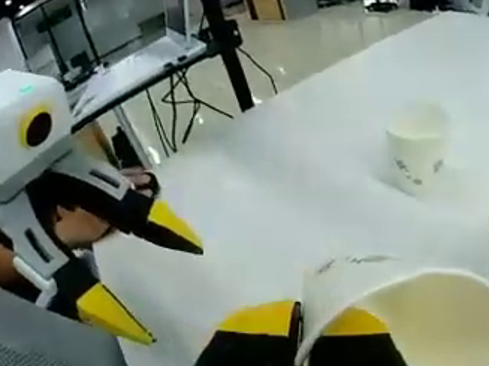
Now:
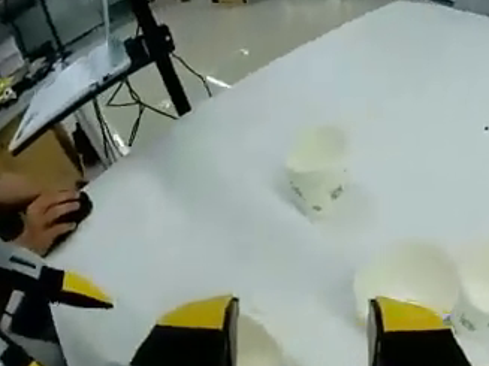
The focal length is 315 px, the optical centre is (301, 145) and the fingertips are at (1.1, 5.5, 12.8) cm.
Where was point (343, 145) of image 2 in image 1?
[446, 119]
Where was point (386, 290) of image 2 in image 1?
out of view
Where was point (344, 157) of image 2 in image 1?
[449, 129]
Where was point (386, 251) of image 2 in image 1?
out of view
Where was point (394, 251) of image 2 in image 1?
out of view
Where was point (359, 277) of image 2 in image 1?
out of view
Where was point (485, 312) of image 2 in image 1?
out of view
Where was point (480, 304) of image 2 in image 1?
out of view
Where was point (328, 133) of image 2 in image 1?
[426, 109]
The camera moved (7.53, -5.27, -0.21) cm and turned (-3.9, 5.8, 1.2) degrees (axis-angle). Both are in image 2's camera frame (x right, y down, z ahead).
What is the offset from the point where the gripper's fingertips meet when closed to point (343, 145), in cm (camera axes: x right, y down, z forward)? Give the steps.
Same point in image 1: (446, 119)
Lens distortion: too large to triangulate
Estimated depth: about 31.4 cm
Right of the camera = (x - centre x) * depth / focal length = (343 - 301) * 31.4 / 315 = 4.2 cm
Down from the camera = (y - centre y) * depth / focal length = (145 - 145) * 31.4 / 315 = 0.0 cm
Offset = (right, down, depth) - fingertips = (4.2, 0.0, 31.4) - (1.1, 5.5, 12.8) = (3.1, -5.5, 18.6) cm
Would the fingertips close on that exact spot? no
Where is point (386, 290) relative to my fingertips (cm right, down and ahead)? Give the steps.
Same point in image 1: out of view, so can't triangulate
Estimated depth: about 19.1 cm
Right of the camera: about 5.8 cm
Down from the camera: about 9.9 cm
Offset = (right, down, depth) - fingertips = (5.8, 9.9, 19.1) - (1.1, 5.5, 12.8) = (4.7, 4.4, 6.3) cm
Would the fingertips close on that exact spot? no
